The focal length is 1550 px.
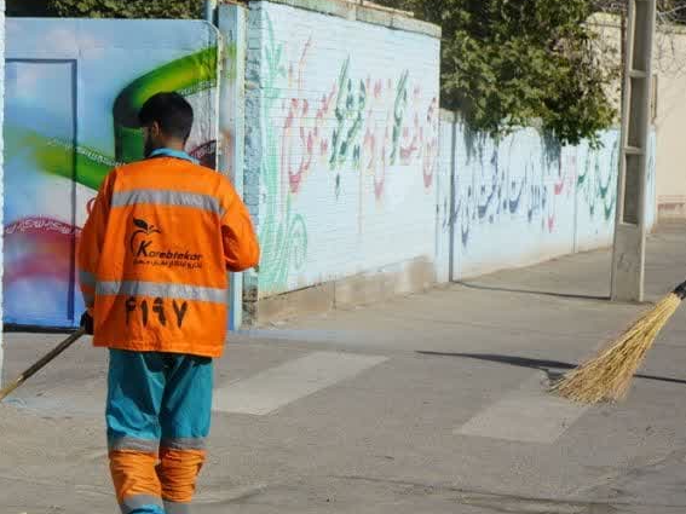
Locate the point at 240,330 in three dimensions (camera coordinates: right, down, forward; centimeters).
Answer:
(-83, 60, 1255)

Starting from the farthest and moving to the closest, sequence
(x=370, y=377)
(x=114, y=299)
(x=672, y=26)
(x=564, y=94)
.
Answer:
1. (x=672, y=26)
2. (x=564, y=94)
3. (x=370, y=377)
4. (x=114, y=299)

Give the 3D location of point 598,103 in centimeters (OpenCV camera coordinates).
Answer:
(353, -213, 2153)

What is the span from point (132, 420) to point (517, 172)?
15280mm

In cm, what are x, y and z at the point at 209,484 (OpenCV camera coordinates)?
(-65, 110, 753)

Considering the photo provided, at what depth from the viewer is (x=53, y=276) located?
12.4 metres

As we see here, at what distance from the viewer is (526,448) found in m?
8.66

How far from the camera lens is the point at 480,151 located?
19132 millimetres

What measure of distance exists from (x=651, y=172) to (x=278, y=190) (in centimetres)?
1763

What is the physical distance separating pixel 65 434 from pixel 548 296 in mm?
9227

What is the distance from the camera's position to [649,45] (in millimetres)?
15826

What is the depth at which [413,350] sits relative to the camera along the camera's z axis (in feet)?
40.2

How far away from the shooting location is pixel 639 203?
15.9m

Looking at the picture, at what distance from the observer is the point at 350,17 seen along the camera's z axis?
14472 millimetres

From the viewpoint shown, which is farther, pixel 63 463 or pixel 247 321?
pixel 247 321

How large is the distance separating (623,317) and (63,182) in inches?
228

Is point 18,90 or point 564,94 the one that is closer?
point 18,90

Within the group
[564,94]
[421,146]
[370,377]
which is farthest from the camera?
[564,94]

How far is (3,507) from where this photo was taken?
6873mm

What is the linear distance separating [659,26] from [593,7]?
740 cm

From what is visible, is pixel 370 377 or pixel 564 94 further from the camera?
pixel 564 94

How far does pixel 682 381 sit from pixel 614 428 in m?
2.05

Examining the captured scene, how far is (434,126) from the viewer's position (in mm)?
17206
